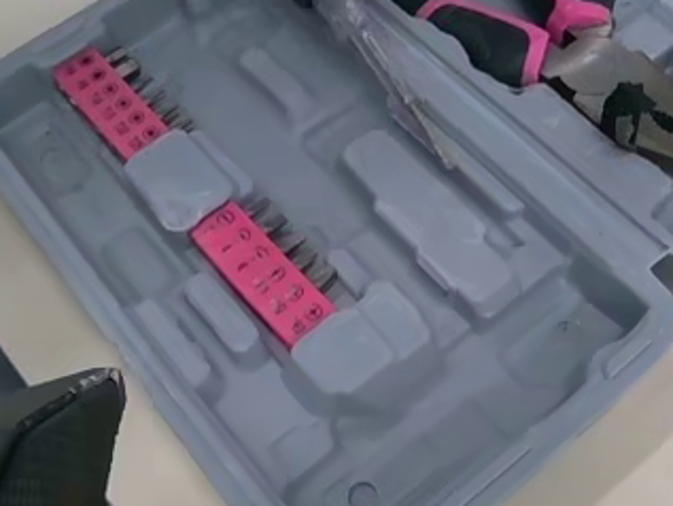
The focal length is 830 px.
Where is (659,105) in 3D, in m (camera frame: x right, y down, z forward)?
(0.093, -0.042, 0.243)

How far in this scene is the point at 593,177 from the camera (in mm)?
235

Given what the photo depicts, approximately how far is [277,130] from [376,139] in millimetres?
32

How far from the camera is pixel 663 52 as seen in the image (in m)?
0.262

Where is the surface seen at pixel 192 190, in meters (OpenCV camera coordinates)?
(-0.041, -0.018, 0.240)

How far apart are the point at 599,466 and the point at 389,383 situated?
58mm

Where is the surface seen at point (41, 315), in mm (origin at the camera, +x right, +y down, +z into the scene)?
(-87, 18, 242)

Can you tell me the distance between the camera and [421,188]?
240mm

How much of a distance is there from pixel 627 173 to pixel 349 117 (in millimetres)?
83

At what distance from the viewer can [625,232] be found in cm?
22.6

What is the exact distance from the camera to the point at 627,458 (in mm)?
211

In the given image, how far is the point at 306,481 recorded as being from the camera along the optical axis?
0.680ft

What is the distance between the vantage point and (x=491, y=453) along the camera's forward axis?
0.681 feet

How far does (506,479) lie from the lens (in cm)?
19.4

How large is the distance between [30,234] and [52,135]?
0.133 ft

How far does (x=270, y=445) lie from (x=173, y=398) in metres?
0.028

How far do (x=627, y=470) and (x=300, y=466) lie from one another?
0.083 metres

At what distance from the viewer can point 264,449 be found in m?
0.211

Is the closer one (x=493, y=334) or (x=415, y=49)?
(x=493, y=334)
